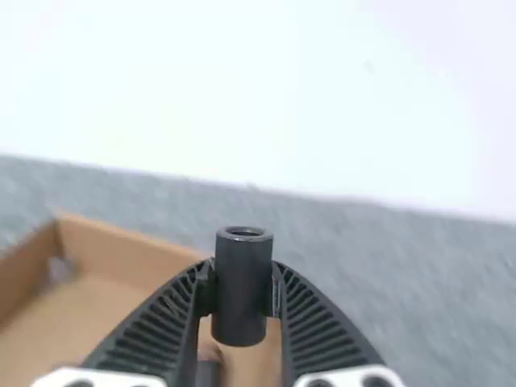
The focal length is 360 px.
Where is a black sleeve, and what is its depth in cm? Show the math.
Position in the image: (243, 291)
Opposite edges: (216, 285), (272, 287)
Size in the image = √((272 - 216)² + (287 - 285)²) = 56 px
Physical size ≈ 1.8 cm
Distance from the camera = focal length · physical size / size in the image = 360 · 1.8 / 56 = 11.6 cm
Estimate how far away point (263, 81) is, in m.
0.347
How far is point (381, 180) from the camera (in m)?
0.386
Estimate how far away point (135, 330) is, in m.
0.085
